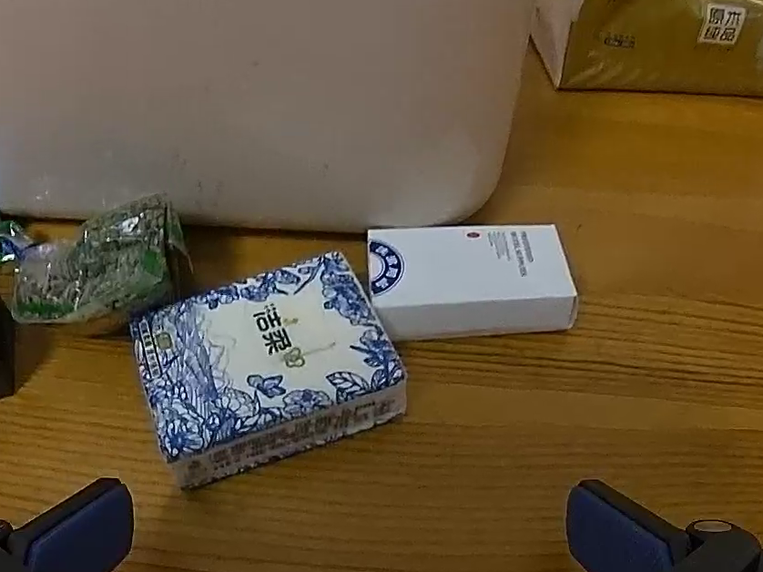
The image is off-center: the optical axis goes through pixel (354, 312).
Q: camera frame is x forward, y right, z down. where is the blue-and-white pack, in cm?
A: (16.8, -2.1, 0.9)
